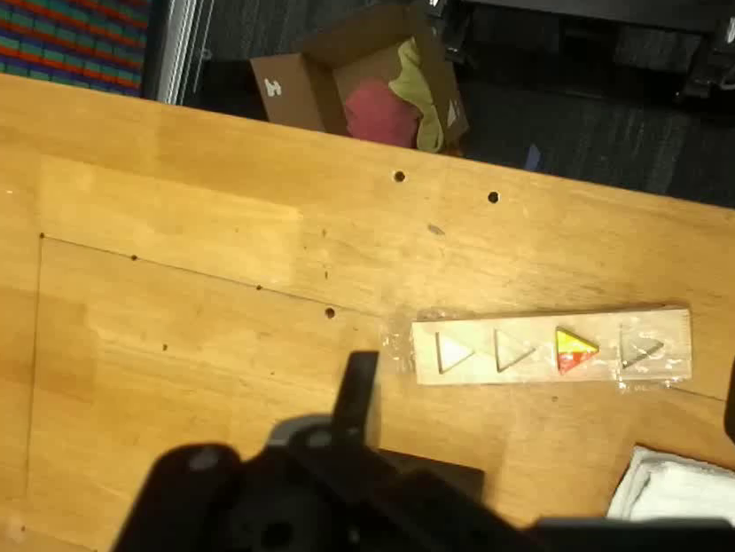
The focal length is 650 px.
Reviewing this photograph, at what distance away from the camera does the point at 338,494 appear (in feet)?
0.327

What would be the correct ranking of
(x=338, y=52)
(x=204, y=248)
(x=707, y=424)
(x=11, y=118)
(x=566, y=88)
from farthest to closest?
(x=566, y=88)
(x=338, y=52)
(x=11, y=118)
(x=204, y=248)
(x=707, y=424)

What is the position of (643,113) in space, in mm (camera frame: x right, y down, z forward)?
(542, -320, 1236)

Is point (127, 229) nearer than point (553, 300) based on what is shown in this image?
No

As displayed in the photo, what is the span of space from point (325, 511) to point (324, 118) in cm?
104.2

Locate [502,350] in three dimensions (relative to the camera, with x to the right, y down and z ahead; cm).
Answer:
(10.9, 6.0, 51.4)

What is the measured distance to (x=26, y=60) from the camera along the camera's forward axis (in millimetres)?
1180

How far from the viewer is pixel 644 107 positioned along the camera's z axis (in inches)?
48.39

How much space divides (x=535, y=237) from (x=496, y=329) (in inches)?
3.16

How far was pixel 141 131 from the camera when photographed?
608 millimetres

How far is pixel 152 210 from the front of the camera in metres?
0.614

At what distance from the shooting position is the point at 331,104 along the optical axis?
114.2 cm

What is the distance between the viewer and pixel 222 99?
147.4 cm

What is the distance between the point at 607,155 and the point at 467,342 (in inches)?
35.25

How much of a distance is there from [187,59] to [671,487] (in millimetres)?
1309

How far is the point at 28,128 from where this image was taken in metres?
0.645

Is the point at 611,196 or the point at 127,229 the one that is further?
the point at 127,229

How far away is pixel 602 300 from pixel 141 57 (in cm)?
126.3

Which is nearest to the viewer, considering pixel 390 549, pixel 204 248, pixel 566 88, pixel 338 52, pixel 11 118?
pixel 390 549

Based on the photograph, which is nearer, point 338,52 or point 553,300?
point 553,300

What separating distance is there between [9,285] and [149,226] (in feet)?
0.554

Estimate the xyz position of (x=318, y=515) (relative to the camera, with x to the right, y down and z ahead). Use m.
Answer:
(-0.008, 0.040, 0.110)

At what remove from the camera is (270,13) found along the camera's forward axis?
1.457 meters
